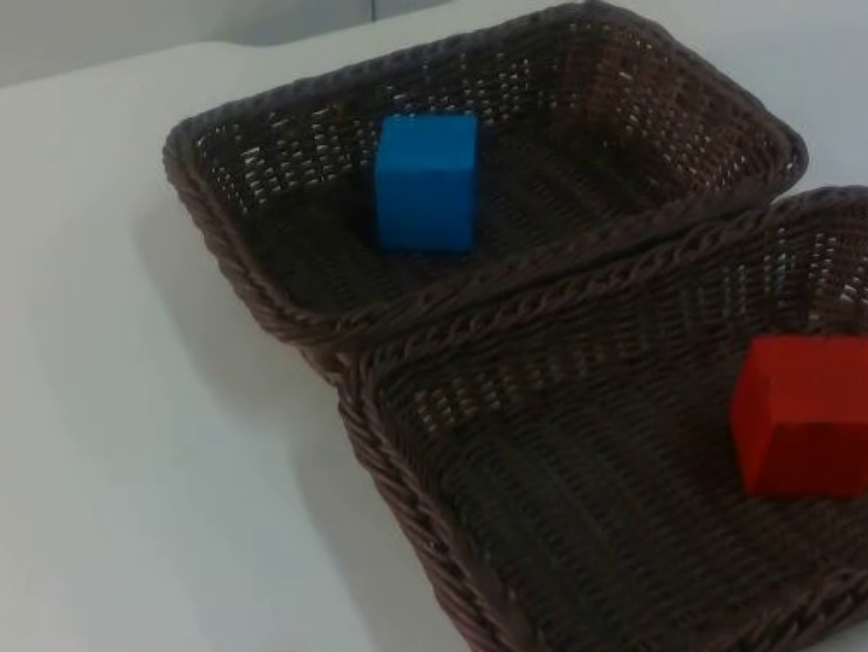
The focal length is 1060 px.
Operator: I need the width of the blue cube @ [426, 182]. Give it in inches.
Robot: about 2.0 inches
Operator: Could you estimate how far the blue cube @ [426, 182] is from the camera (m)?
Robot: about 0.532 metres
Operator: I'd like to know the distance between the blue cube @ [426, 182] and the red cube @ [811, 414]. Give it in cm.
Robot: about 21.5 centimetres
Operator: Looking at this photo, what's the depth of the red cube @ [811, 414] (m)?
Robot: about 0.427 metres
